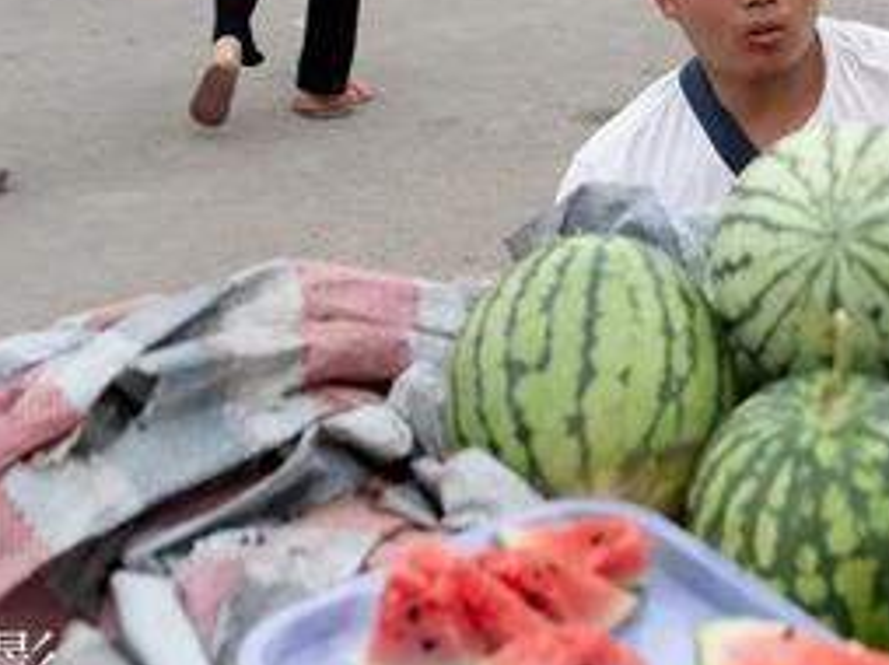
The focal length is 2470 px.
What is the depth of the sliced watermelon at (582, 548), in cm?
212.9
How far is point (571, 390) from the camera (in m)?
2.379
